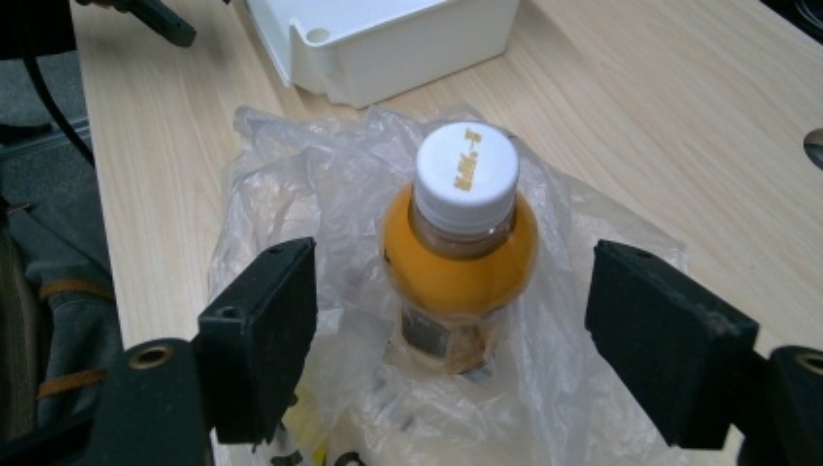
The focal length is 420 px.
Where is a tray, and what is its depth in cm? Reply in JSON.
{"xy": [389, 43], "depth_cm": 29.9}
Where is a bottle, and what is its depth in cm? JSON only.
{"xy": [460, 263], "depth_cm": 13.7}
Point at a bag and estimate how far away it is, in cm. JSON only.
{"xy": [321, 195], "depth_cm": 20.2}
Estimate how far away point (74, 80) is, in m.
1.286
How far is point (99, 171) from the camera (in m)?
0.331
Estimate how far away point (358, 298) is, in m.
0.208
